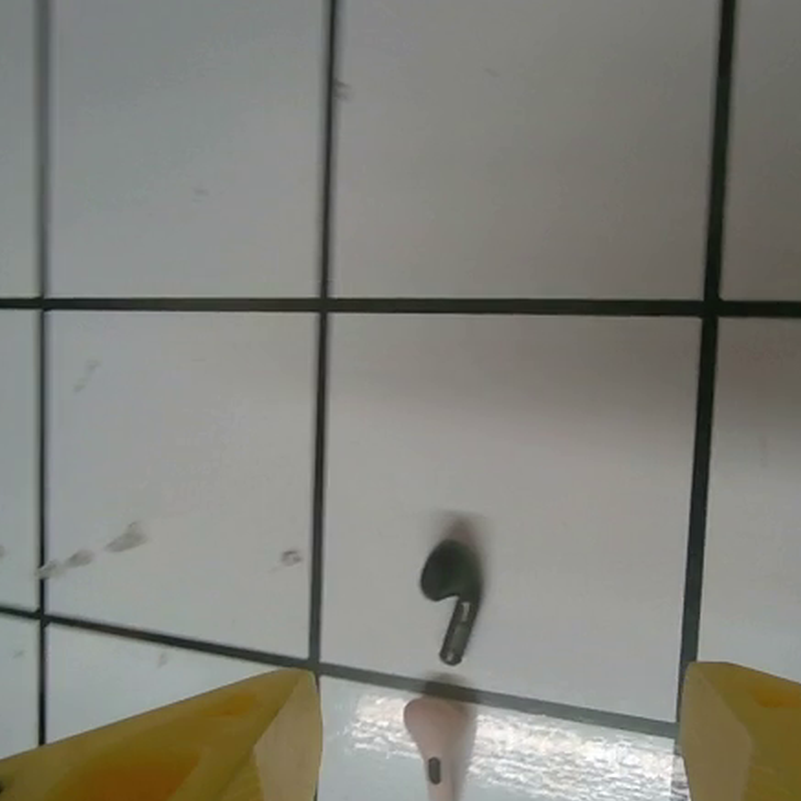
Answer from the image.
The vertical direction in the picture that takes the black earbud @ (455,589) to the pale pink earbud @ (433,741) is down.
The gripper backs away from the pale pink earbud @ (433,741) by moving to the right.
